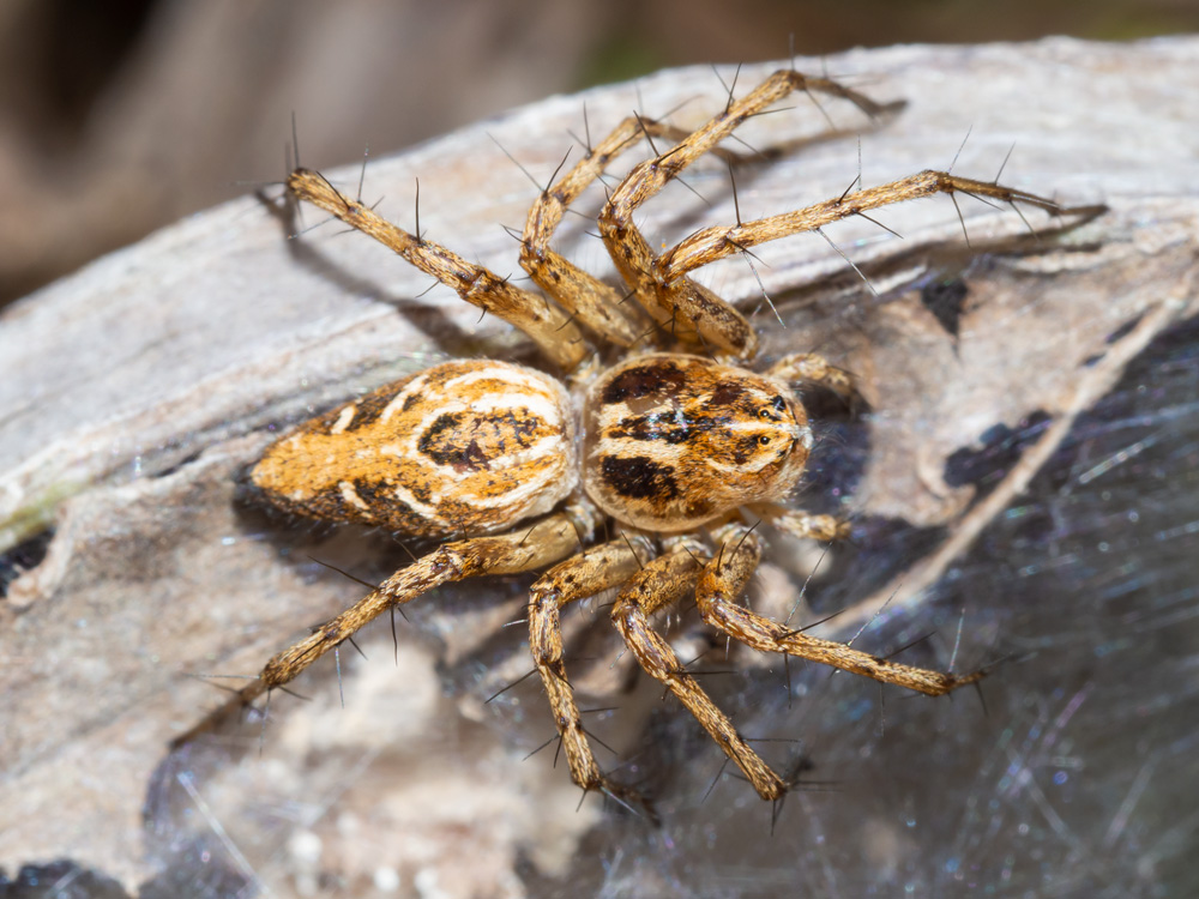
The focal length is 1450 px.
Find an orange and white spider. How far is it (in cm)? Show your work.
Pixel: (598, 436)
Opposite edges: (181, 738), (958, 178)
Span in pixels = sqrt((958 - 181)^2 + (738 - 178)^2) = 958 px
True span: about 1.3 cm
Depth = focal length * true span / span in pixels = 1450 * 1.3 / 958 = 2.0 cm
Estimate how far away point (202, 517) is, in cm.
1.9
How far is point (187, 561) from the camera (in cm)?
1.9
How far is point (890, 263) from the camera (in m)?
0.02
